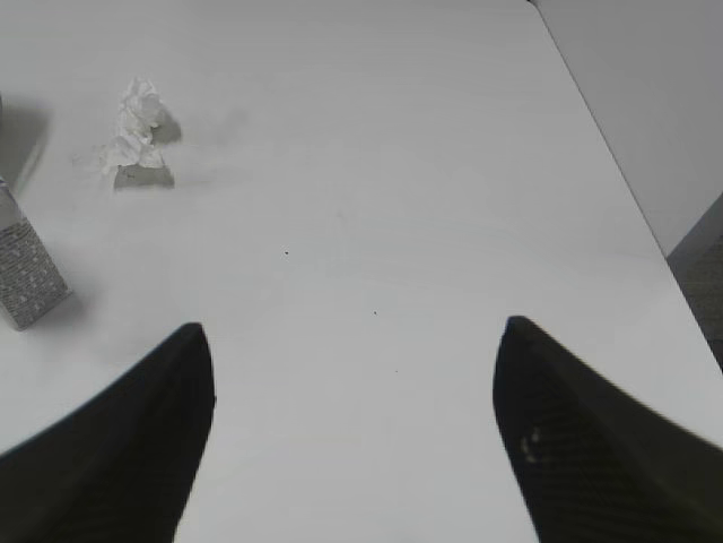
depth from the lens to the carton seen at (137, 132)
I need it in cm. 46.3 cm.
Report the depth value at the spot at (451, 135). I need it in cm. 50.7 cm.
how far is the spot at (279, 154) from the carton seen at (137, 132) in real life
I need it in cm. 11.7 cm.
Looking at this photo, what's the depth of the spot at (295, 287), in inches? 15.5 in.
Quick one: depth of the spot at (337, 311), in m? 0.384 m.
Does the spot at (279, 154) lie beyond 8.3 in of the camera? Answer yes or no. Yes.
